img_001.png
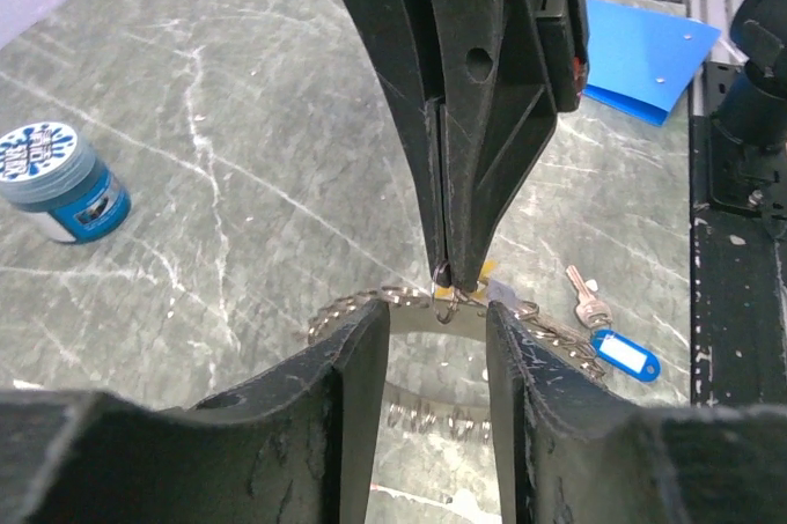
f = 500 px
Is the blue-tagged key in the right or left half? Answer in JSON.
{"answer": "right"}
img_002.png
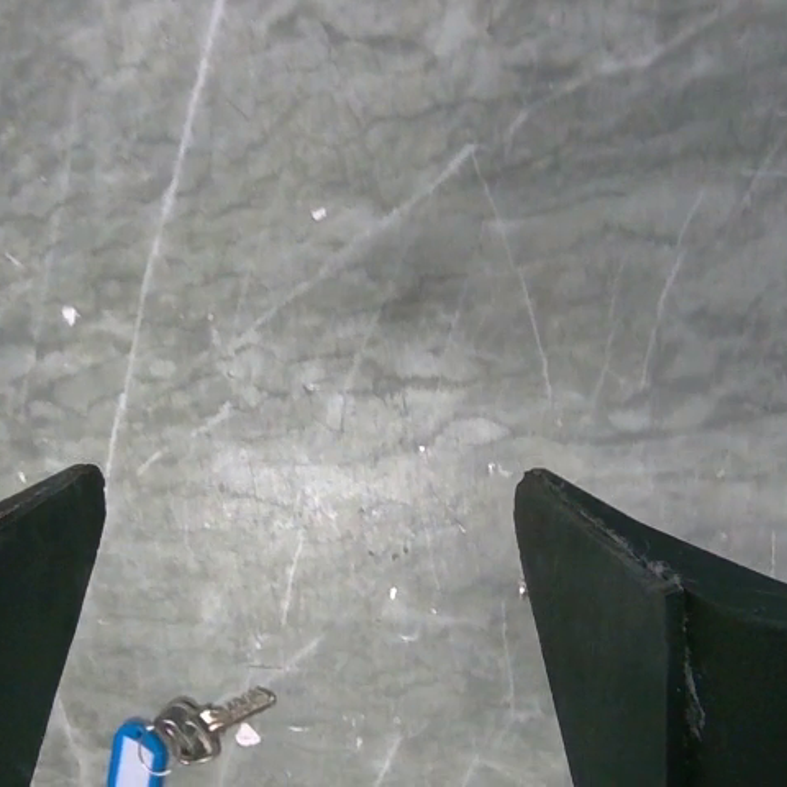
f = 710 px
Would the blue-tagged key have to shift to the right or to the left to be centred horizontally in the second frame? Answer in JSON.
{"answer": "right"}
